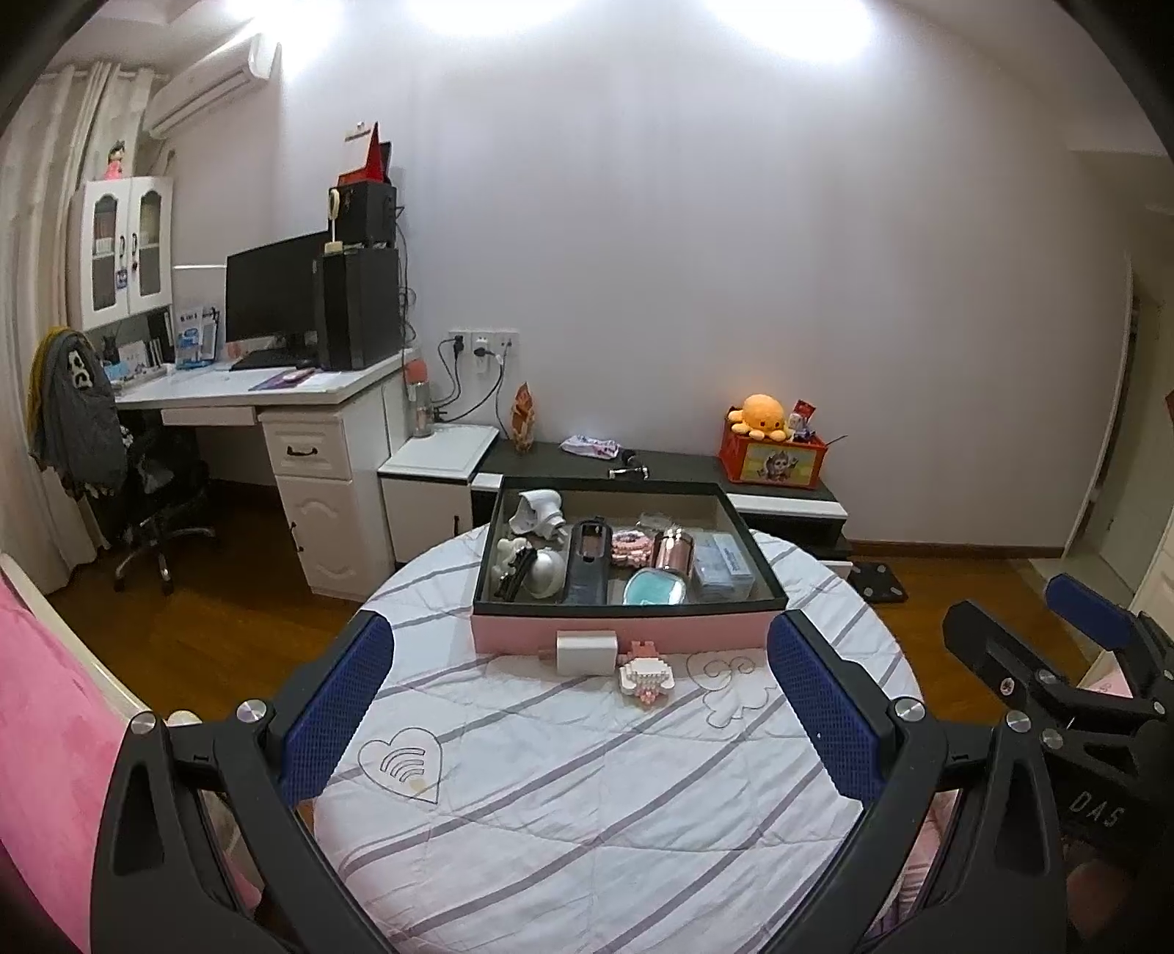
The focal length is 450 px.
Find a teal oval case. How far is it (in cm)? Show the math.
Location: (655, 588)
Edge pixels: (624, 587), (686, 587)
Apparent size = 686 - 624 = 62 px
Real size ≈ 5.8 cm
Distance = focal length × real size / apparent size = 450 × 5.8 / 62 = 42.1 cm
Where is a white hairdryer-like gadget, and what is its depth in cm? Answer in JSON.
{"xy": [540, 512], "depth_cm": 51.7}
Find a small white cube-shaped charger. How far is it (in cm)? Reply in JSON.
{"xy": [585, 652], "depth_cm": 34.8}
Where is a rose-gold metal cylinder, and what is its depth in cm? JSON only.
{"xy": [673, 549], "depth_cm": 44.3}
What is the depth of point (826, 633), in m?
0.395
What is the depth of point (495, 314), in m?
1.437
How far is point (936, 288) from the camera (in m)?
1.211
